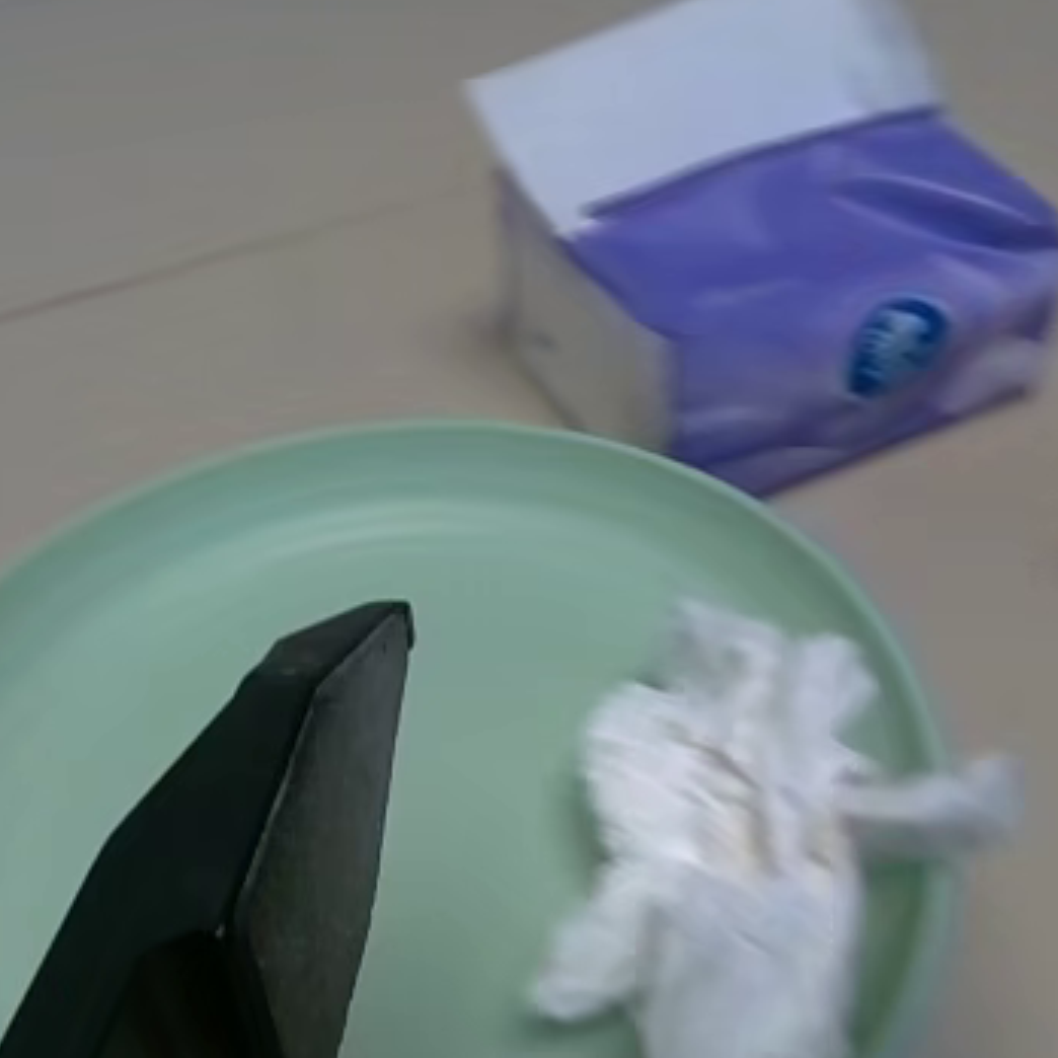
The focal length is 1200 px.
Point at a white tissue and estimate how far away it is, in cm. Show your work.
Location: (740, 813)
Edges: (641, 1043), (863, 669)
Span in pixels = √((863 - 641)² + (1043 - 669)²) = 435 px
Real span ≈ 6.5 cm
Distance from the camera = focal length × real span / span in pixels = 1200 × 6.5 / 435 = 17.9 cm
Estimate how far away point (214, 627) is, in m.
0.252
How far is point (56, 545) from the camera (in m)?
0.242
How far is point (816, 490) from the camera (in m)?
0.297
